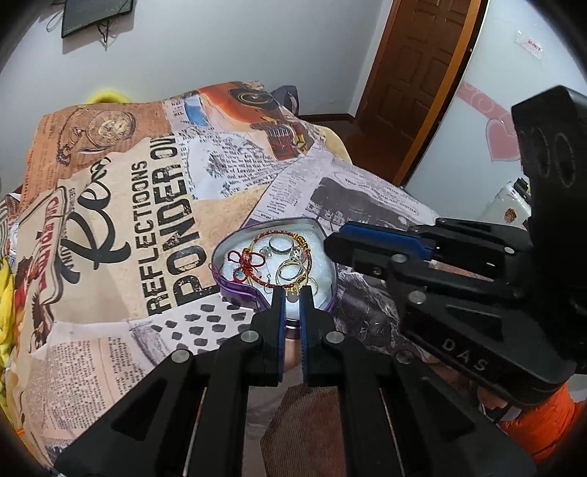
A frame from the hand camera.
Point to the brown wooden door.
Answer: column 414, row 76
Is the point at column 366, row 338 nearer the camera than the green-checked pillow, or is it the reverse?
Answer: I don't see the green-checked pillow anywhere in the frame.
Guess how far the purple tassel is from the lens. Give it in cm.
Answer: There isn't a purple tassel in this view.
What distance is the point at column 152, row 337 from the camera at, in cm?
Answer: The z-distance from the camera to the point at column 152, row 337 is 14.0cm.
